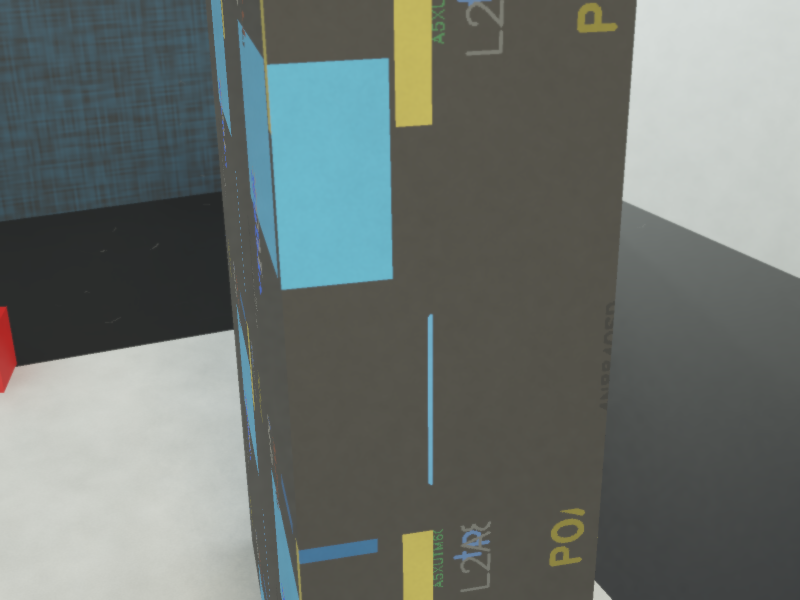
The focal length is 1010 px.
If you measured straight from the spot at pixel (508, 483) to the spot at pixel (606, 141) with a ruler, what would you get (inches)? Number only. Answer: 2.5
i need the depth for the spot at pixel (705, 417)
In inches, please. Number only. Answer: 19.1
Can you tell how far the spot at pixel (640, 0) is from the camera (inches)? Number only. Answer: 96.2
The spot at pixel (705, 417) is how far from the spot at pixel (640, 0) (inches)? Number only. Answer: 84.7
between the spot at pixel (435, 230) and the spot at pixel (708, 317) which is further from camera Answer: spot at pixel (708, 317)
